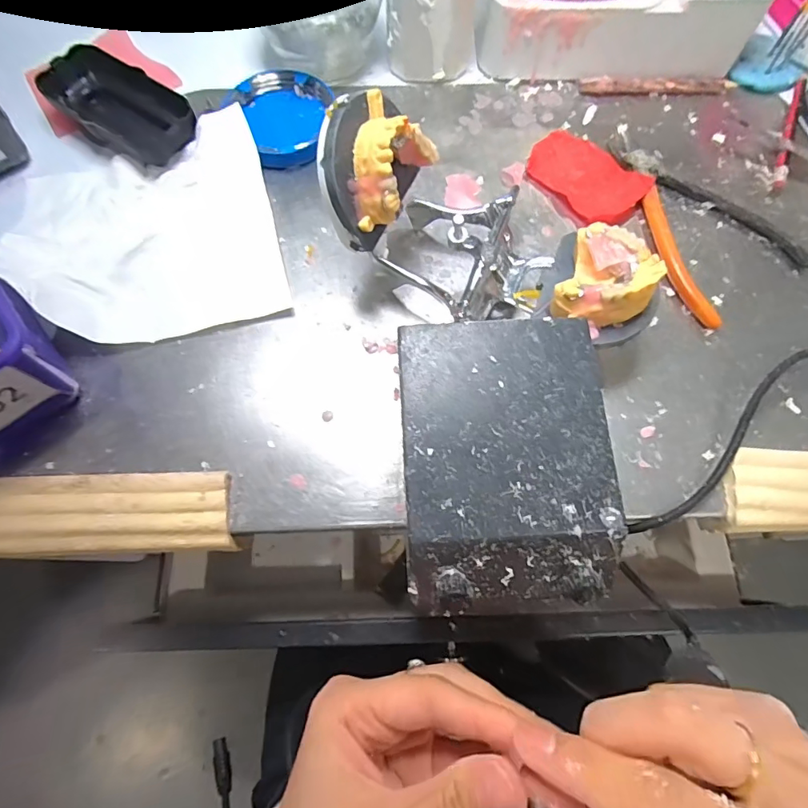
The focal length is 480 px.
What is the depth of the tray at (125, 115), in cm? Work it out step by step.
Opposite edges: (48, 64), (184, 150)
Real size ≈ 11.3 cm
Apparent size = √((184 - 48)² + (150 - 64)²) = 161 px
Distance from the camera = focal length × real size / apparent size = 480 × 11.3 / 161 = 33.7 cm
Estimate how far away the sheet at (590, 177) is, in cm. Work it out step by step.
Opposite edges: (530, 150), (634, 211)
Real size ≈ 8.3 cm
Apparent size = √((634 - 530)² + (211 - 150)²) = 121 px
Distance from the camera = focal length × real size / apparent size = 480 × 8.3 / 121 = 32.9 cm
